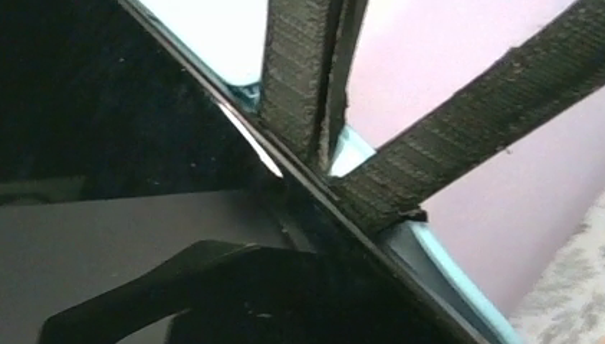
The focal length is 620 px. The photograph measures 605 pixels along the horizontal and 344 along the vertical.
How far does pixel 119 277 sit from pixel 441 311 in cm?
5.1

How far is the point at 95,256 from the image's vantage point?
0.102 m

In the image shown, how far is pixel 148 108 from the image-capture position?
9.8 cm

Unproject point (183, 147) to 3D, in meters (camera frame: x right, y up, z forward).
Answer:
(-0.019, 0.004, 0.097)

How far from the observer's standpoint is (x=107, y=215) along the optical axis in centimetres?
10.1

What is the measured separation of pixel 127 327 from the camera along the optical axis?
10.2cm

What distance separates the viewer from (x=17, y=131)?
10.1 cm

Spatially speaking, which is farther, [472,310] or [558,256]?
[558,256]

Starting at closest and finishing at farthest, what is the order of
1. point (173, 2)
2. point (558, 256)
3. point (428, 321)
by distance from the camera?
point (428, 321)
point (173, 2)
point (558, 256)

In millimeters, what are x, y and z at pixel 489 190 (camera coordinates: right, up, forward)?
(152, -16, 549)

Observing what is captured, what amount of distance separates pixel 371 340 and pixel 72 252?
0.051m

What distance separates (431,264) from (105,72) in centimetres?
5.9

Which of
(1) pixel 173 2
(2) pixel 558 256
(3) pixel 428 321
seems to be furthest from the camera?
(2) pixel 558 256

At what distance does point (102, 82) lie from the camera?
9.8 cm

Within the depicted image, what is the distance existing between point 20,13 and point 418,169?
0.068 metres

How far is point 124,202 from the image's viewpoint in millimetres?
100

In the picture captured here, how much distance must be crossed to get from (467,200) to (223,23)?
251mm

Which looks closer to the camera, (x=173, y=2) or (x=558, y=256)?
(x=173, y=2)

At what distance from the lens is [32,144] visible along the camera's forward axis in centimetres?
10.1

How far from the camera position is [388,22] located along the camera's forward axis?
499 millimetres

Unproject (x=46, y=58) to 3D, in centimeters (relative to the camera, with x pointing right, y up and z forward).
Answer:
(-4.2, 1.9, 9.9)

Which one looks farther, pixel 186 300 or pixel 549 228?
pixel 549 228

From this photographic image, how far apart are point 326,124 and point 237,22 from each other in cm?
35.8
